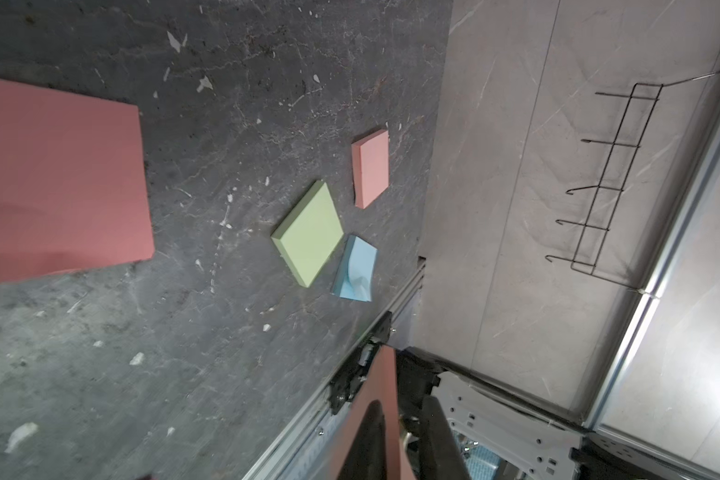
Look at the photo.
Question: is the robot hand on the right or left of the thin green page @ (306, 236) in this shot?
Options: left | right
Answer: right

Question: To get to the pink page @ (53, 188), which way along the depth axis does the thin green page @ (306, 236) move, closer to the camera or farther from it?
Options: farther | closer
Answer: closer

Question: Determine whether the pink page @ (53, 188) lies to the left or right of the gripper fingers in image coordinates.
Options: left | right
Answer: left

